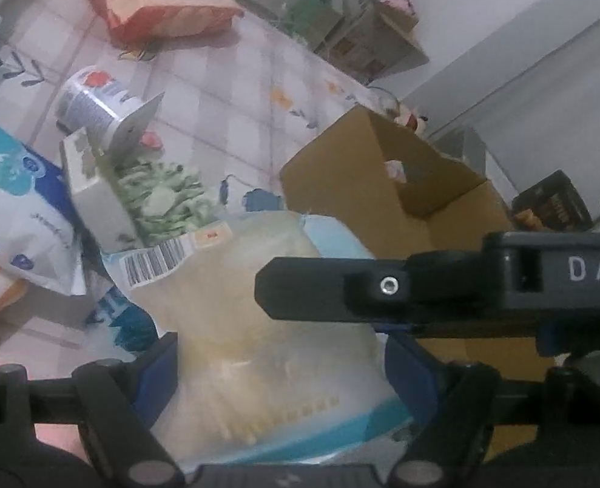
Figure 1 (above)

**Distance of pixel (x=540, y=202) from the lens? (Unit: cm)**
Looks like 117.8 centimeters.

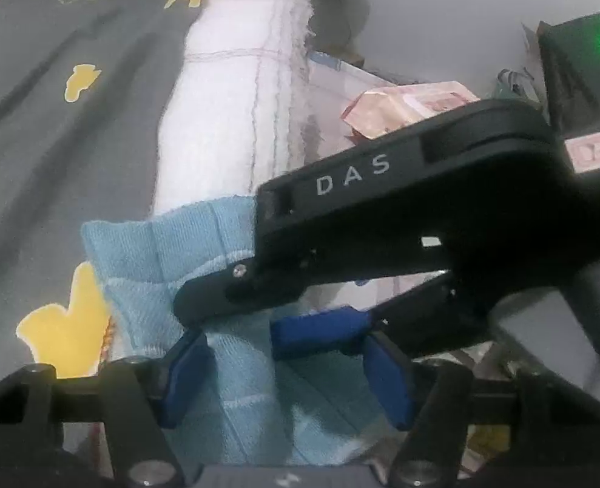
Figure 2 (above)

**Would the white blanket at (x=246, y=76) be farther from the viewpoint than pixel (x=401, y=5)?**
No.

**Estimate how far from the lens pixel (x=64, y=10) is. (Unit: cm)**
That's 40.5 centimeters.

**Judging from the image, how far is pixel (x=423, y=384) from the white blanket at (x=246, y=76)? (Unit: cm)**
Roughly 27.0 centimeters.

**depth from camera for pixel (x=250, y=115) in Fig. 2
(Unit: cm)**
Roughly 26.9 centimeters from the viewpoint.

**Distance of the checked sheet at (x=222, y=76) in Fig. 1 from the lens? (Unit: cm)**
About 46.0 centimeters from the camera.

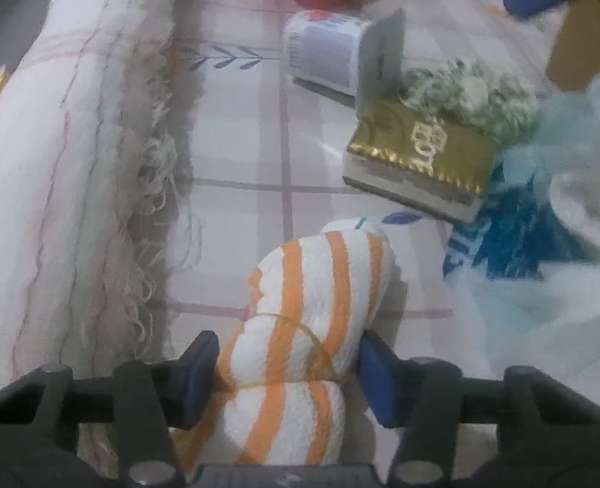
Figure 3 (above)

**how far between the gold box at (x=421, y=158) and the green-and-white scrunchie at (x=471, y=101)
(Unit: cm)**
The distance is about 5.6 centimeters.

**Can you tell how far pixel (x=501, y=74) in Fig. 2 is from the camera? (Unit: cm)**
It's 156.2 centimeters away.

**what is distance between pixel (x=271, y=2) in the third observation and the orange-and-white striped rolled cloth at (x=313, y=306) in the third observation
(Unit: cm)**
About 32.4 centimeters apart.

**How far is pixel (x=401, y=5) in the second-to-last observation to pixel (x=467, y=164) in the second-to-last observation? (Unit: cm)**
I get 176.6 centimeters.

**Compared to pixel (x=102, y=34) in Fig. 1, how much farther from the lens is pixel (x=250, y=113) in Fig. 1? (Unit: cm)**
Roughly 10.0 centimeters.

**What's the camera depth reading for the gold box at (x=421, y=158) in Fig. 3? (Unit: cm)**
Maybe 21.2 centimeters.

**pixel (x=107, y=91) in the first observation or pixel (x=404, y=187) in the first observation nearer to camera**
Should be pixel (x=107, y=91) in the first observation.

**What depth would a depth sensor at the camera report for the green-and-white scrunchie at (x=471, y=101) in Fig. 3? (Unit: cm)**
It's 23.1 centimeters away.

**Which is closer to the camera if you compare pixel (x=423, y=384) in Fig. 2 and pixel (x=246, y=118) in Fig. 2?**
Pixel (x=423, y=384) in Fig. 2 is closer to the camera.

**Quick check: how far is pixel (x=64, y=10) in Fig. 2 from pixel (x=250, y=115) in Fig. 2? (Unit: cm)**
Estimated: 32.4 centimeters.

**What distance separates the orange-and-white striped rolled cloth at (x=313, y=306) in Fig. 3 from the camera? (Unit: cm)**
It's about 13.8 centimeters away.

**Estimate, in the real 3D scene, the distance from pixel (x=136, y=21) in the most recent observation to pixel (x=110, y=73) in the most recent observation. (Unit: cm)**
It comes to 5.6 centimeters.

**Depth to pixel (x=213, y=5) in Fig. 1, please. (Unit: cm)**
Estimated at 42.7 centimeters.

